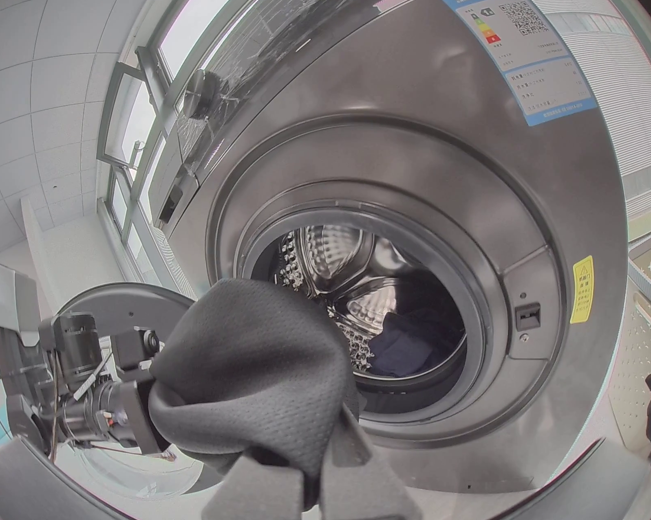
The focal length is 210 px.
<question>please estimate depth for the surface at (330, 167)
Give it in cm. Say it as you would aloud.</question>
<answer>seventeen centimetres</answer>
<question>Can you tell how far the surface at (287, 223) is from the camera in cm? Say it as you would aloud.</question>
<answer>twenty centimetres</answer>
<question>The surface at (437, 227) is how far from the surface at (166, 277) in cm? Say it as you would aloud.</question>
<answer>two hundred seventy-six centimetres</answer>
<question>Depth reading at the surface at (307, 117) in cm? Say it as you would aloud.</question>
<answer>fifteen centimetres</answer>
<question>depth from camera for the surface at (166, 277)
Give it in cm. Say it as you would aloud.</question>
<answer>two hundred eight centimetres</answer>
